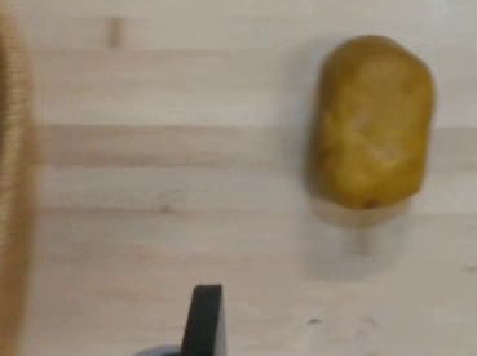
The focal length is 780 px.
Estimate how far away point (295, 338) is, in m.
0.39
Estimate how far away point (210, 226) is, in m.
0.41
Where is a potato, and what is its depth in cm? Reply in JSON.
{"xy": [375, 110], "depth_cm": 37.1}
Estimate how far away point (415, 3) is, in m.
0.45
